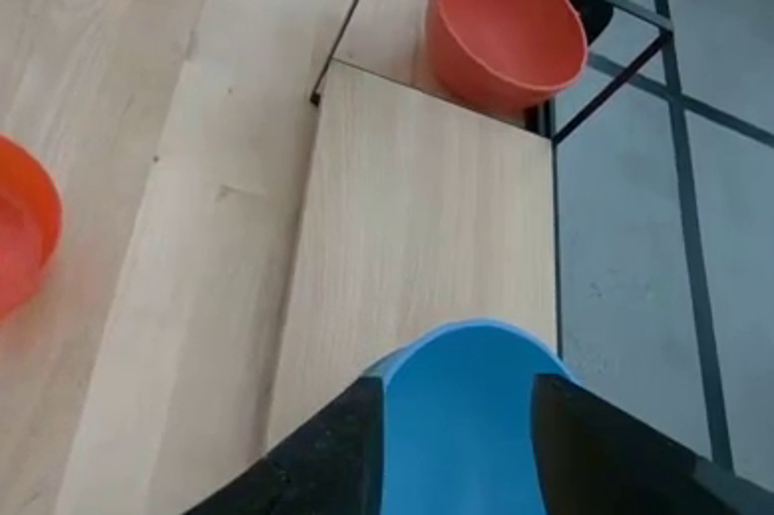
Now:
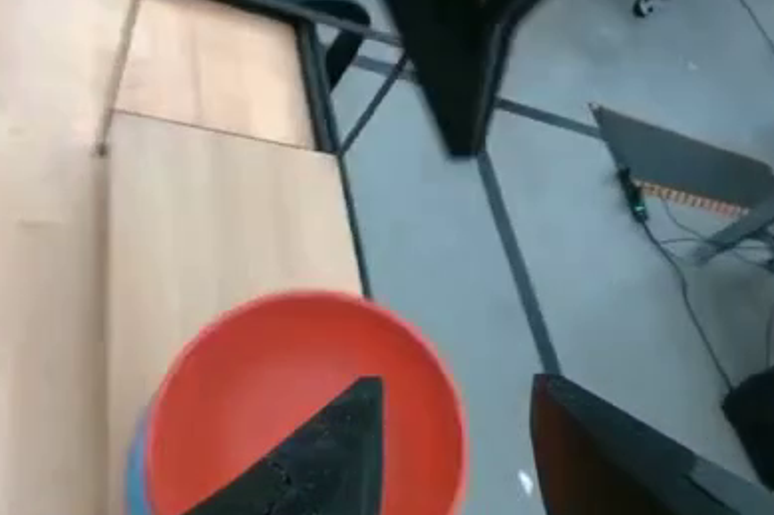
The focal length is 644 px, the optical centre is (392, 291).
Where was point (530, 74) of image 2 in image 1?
[758, 88]
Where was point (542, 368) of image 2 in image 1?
[707, 425]
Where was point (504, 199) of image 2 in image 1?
[701, 223]
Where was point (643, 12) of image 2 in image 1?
out of view
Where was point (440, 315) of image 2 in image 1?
[605, 334]
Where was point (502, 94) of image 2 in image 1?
[722, 106]
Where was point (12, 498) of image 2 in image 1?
[161, 471]
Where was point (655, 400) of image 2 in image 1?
out of view
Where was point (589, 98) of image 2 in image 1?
out of view
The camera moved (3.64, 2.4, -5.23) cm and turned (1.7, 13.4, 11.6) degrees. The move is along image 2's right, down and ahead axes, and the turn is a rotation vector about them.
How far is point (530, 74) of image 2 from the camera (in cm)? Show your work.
Match in image 1: (758, 88)
Lens distortion: small
Without the rotation = (758, 88) rotated by (-1.7, -13.4, -11.6) degrees = (538, 77)
Shift in x = 538 − 530 = 8 px, too small to triangulate
Depth by eye ≈ 273.0 cm
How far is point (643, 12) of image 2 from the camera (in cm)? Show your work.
Match in image 1: out of view, so can't triangulate
Depth by eye ≈ 369.9 cm
